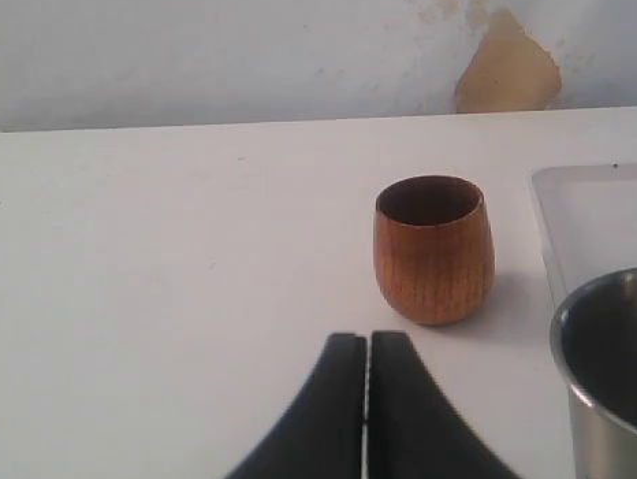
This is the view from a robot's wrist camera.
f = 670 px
Tell me the distance from the viewpoint to the point at (141, 398).
a) 0.280 meters
b) 0.403 meters
Answer: b) 0.403 meters
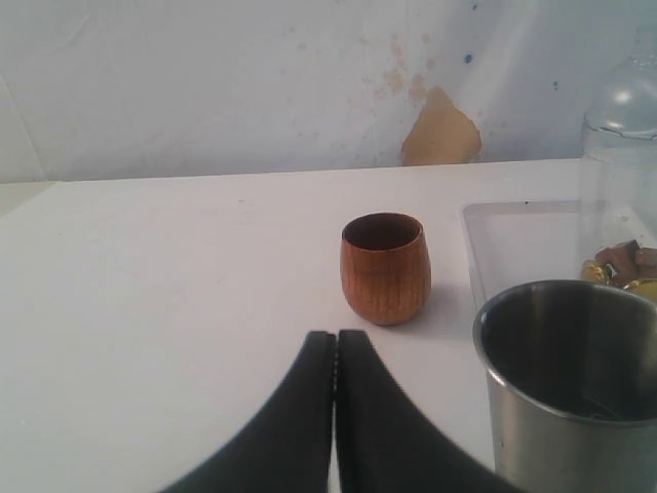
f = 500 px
Tell me the distance from the viewpoint to the point at (26, 245).
a) 0.629 meters
b) 0.416 meters
Answer: a) 0.629 meters
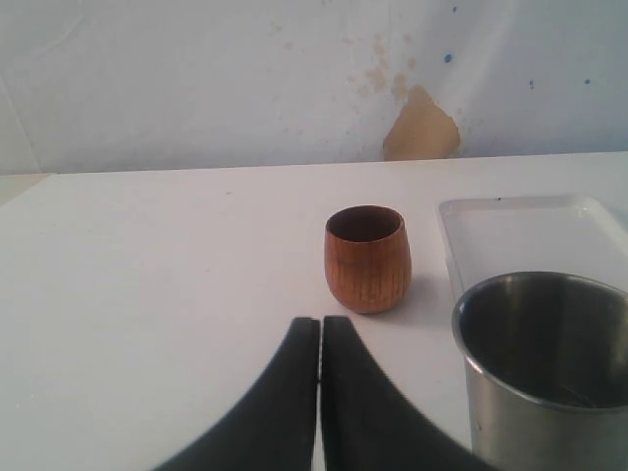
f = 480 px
Tell me the distance from the viewpoint to the point at (115, 176).
a) 0.787 meters
b) 1.579 meters
Answer: a) 0.787 meters
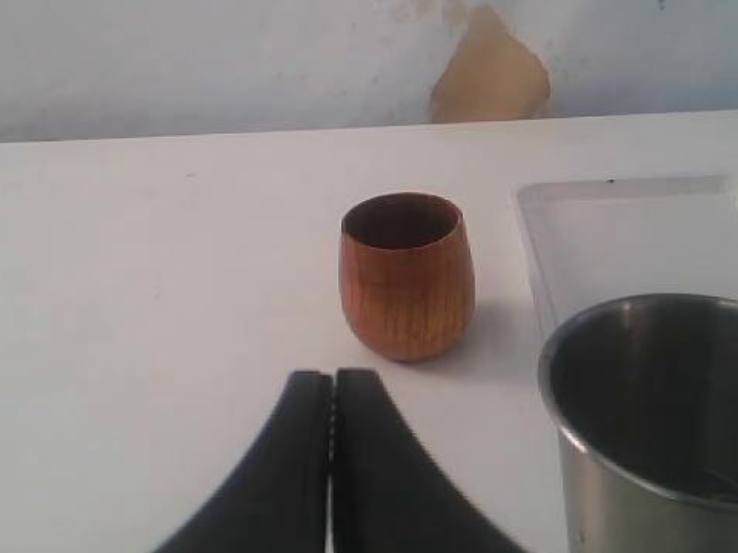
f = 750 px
Tell me the distance from the viewpoint to the point at (257, 470).
a) 0.412 meters
b) 0.086 meters
c) 0.244 meters
d) 0.145 meters
Answer: b) 0.086 meters
